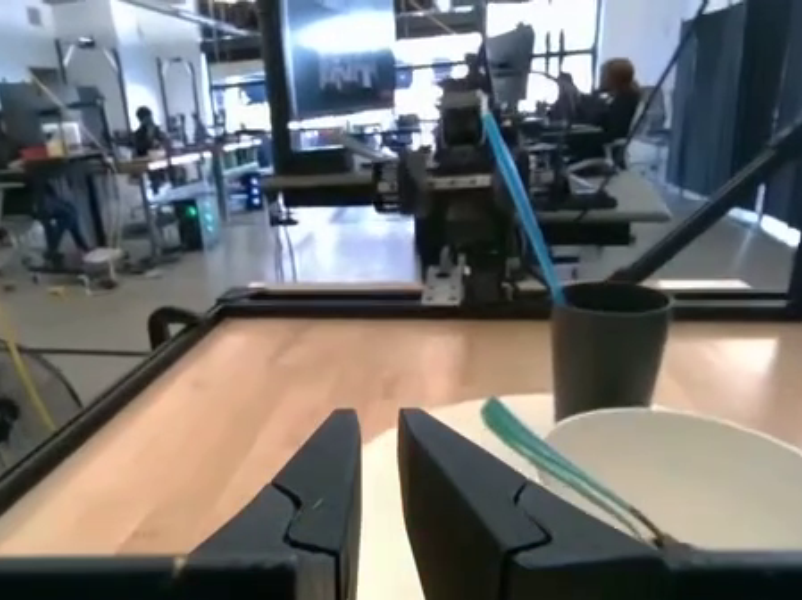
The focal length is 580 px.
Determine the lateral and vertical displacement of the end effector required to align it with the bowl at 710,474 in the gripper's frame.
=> It's 22.0 centimeters right and 14.2 centimeters down.
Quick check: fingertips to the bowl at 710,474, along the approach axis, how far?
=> About 19.4 centimeters.
